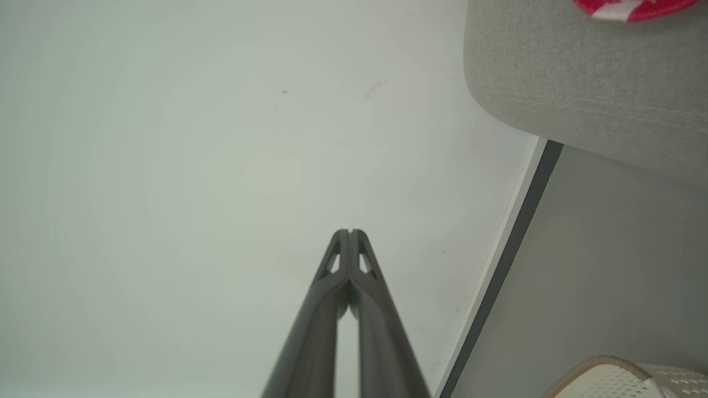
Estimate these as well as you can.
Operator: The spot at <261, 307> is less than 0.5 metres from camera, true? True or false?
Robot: false
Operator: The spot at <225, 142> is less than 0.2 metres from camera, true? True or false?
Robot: false
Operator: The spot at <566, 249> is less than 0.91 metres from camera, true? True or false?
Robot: true
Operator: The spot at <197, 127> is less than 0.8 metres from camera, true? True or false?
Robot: true
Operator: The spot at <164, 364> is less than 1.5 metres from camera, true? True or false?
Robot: true
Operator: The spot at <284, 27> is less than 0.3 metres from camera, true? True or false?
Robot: false
